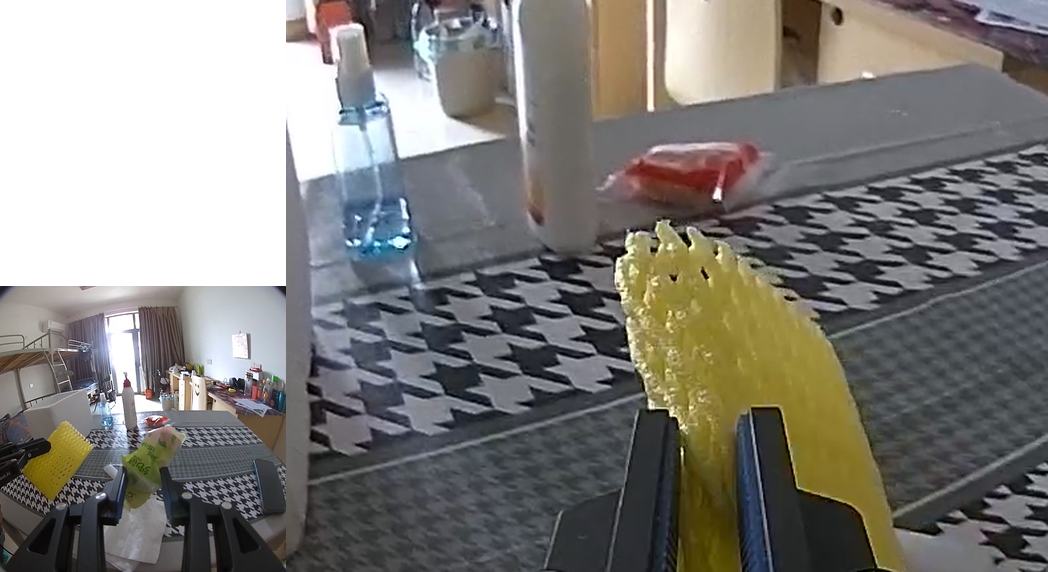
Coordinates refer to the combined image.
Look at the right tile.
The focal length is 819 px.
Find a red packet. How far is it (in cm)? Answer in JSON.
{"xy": [693, 175], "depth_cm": 47.7}
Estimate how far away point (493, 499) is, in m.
0.281
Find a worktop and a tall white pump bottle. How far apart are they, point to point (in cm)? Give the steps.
Worktop: at (1031, 282), depth ≈ 41.9 cm
Tall white pump bottle: at (554, 96), depth ≈ 39.6 cm
Gap in the image plane ≈ 26.9 cm
Depth gap = 41.9 − 39.6 = 2.3 cm
Total distance = √(gap in the image plane² + depth gap²) = √(26.9² + 2.3²) = 27.0 cm
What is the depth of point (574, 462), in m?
0.302
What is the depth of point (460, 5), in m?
2.777
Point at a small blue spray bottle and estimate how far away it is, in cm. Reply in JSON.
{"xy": [369, 175], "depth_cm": 40.6}
